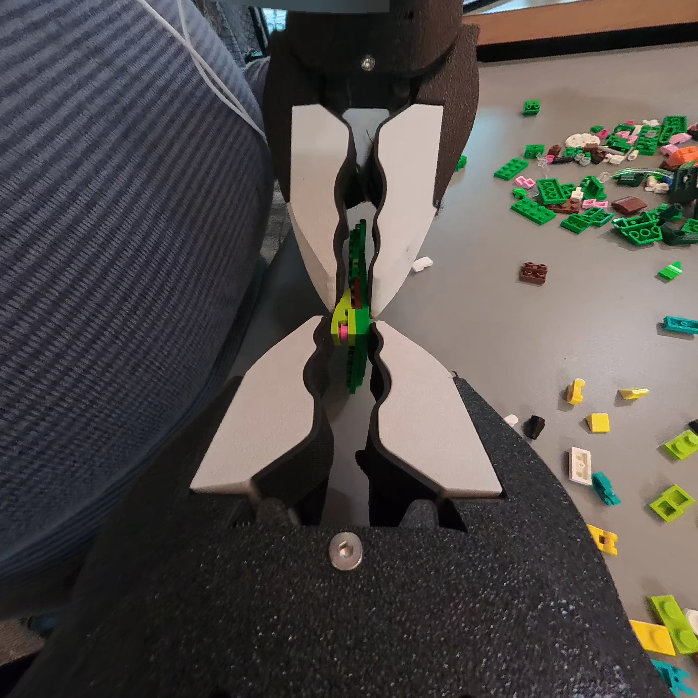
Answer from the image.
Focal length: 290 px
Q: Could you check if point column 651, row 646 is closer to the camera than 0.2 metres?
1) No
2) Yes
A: 2)
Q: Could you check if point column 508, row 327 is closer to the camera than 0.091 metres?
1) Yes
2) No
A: 2)
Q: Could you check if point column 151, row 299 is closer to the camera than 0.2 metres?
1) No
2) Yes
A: 2)
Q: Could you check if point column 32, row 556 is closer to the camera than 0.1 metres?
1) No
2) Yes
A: 1)
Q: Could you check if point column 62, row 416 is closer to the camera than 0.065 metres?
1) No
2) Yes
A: 1)
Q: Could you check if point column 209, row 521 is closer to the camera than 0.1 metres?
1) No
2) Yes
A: 2)
